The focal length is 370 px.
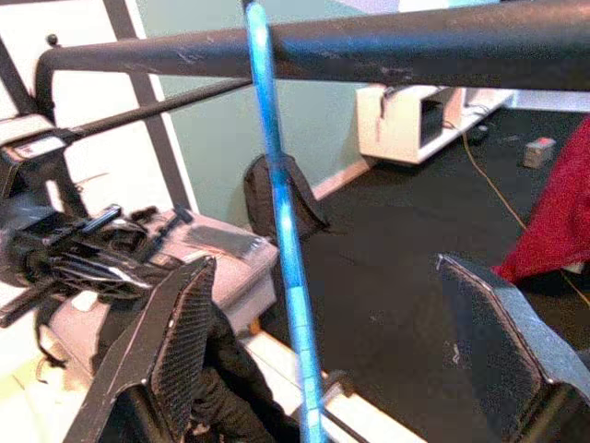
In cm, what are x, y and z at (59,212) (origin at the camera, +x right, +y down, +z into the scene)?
(-17.7, -0.3, 28.6)

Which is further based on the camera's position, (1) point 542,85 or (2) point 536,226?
(2) point 536,226

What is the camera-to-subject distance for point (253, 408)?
0.33 meters

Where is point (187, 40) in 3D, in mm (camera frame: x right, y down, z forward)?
(-45, -77, 163)

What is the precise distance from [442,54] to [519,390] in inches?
3.21

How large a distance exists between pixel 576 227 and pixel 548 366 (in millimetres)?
1144

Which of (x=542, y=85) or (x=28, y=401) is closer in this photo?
(x=542, y=85)

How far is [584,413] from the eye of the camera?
0.07 m

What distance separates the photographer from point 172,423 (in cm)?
7.2

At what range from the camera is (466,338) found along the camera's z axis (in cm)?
9.4

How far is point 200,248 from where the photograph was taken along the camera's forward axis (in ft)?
3.49

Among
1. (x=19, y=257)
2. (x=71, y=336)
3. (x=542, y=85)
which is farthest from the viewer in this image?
(x=71, y=336)

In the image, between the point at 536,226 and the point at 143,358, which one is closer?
the point at 143,358

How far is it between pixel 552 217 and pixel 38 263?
46.76 inches

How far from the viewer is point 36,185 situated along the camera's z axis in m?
0.26

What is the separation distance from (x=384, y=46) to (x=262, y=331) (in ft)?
3.98

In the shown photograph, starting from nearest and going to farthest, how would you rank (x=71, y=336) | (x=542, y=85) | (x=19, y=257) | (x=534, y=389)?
(x=534, y=389)
(x=542, y=85)
(x=19, y=257)
(x=71, y=336)

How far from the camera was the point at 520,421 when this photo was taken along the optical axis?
0.07 m

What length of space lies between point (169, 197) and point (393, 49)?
125.7 cm

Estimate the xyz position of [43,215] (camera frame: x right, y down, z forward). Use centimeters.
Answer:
(-18.3, -0.1, 27.6)

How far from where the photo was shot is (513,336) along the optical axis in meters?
0.07

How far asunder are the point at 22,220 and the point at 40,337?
3.037ft

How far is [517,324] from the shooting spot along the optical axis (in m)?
0.08
